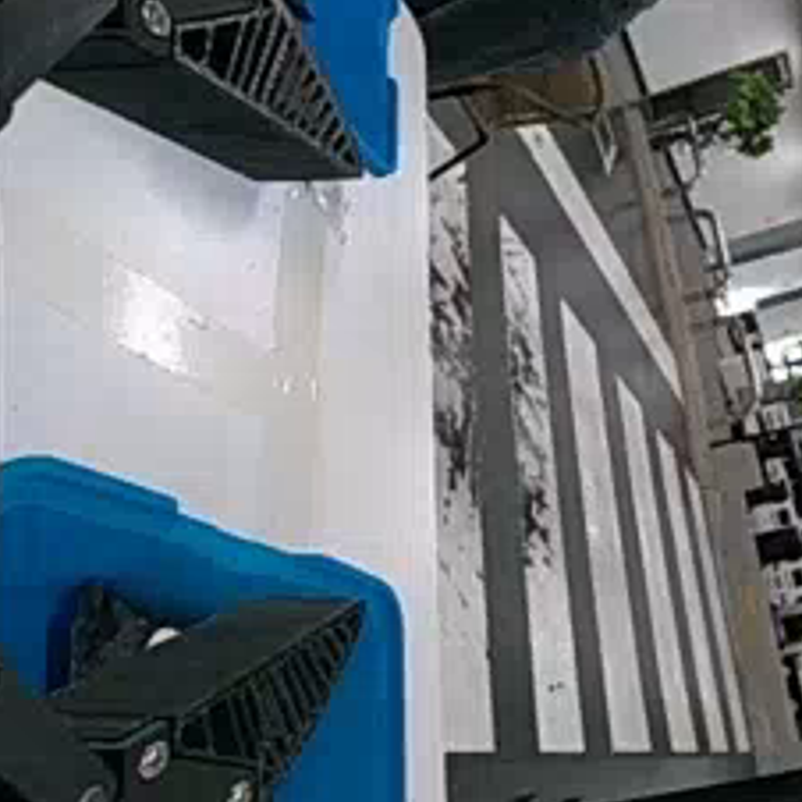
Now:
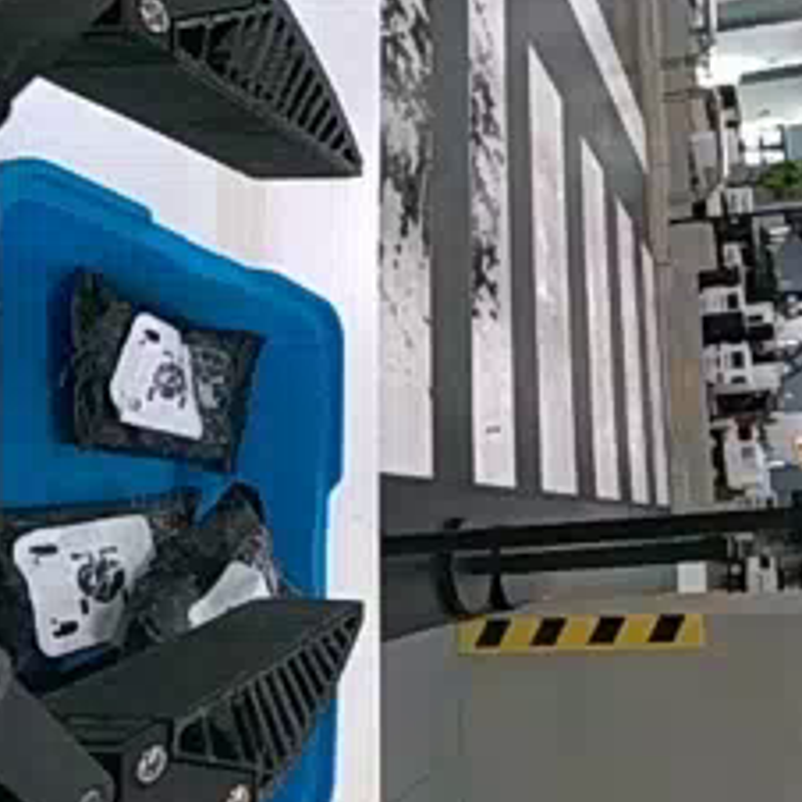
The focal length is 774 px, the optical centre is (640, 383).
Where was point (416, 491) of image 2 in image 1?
[482, 768]
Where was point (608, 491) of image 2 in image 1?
[684, 743]
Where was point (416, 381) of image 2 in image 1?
[473, 644]
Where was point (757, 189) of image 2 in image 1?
[791, 404]
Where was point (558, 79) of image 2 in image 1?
[590, 326]
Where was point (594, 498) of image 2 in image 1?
[670, 752]
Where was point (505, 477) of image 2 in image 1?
[572, 739]
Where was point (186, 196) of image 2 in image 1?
[224, 484]
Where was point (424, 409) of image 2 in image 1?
[482, 675]
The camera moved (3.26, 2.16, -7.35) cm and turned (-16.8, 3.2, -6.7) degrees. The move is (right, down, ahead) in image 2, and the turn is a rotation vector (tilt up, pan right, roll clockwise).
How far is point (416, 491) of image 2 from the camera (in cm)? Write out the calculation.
Match in image 1: (482, 768)
Lens distortion: small
Without the rotation = (482, 768) rotated by (16.8, -3.2, 6.7) degrees = (424, 497)
Shift in x = 424 − 416 = 8 px, too small to triangulate
Depth by eye ≈ 233.7 cm
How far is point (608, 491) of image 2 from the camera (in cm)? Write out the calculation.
Match in image 1: (684, 743)
Lens distortion: small
Without the rotation = (684, 743) rotated by (16.8, -3.2, 6.7) degrees = (613, 494)
Shift in x = 613 − 608 = 5 px, too small to triangulate
Depth by eye ≈ 467.8 cm
